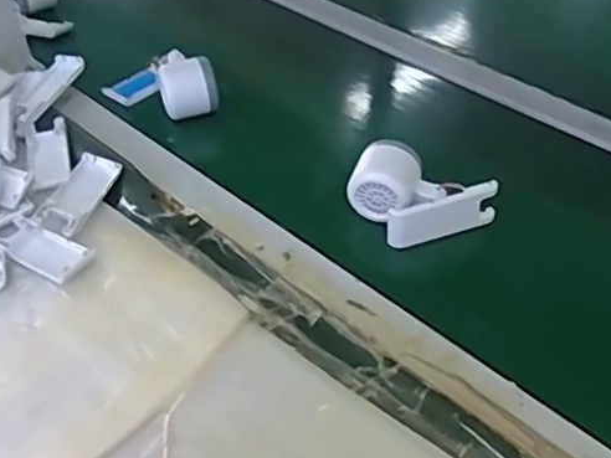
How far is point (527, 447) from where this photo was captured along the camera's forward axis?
0.466m

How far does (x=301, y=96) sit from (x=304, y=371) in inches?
18.18

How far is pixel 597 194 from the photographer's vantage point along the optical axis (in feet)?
2.660

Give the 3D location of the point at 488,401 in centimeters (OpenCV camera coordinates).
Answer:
(13.0, 12.3, 49.5)

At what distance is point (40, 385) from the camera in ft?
1.693

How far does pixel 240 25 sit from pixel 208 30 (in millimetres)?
42

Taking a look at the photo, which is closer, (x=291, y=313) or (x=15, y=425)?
(x=15, y=425)

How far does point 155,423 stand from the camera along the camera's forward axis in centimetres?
49.5

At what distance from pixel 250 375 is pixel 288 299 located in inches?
3.05

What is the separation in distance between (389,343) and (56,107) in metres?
0.453

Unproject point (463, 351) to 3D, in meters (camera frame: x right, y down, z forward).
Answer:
(0.121, 0.094, 0.533)

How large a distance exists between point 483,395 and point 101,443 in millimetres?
268

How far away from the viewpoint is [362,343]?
54.0 cm

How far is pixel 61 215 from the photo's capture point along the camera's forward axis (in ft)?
2.075

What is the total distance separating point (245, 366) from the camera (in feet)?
1.713

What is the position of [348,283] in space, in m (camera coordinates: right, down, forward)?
(0.036, 0.046, 0.587)

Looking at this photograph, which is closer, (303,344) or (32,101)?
(303,344)

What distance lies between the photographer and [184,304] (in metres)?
0.562

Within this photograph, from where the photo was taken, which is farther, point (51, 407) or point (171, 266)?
point (171, 266)

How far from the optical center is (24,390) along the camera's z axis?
0.513 meters

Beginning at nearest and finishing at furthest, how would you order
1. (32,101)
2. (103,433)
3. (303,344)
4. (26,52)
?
(103,433)
(303,344)
(32,101)
(26,52)

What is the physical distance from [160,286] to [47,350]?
0.097 meters

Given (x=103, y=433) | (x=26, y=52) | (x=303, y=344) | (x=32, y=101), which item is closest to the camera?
(x=103, y=433)
